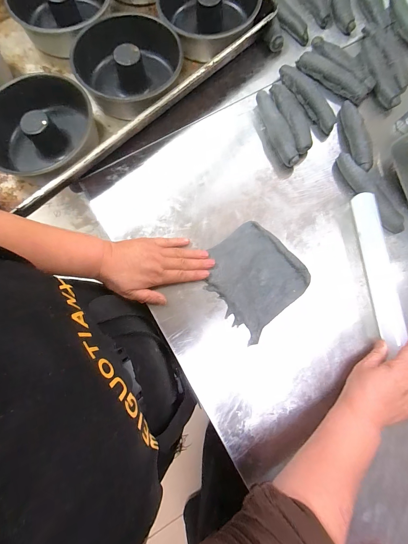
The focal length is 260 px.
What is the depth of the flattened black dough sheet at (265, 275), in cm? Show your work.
Opposite edges: (213, 246), (282, 311)
Real span ≈ 14.6 cm
Span in the image = √((282 - 213)² + (311 - 246)²) = 95 px
Depth = focal length · real span / span in the image = 260 · 14.6 / 95 = 40.0 cm
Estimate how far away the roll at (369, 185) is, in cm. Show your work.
Opposite edges: (338, 155), (403, 230)
Real span ≈ 15.7 cm
Span in the image = √((403 - 338)² + (230 - 155)²) = 99 px
Depth = focal length · real span / span in the image = 260 · 15.7 / 99 = 41.2 cm
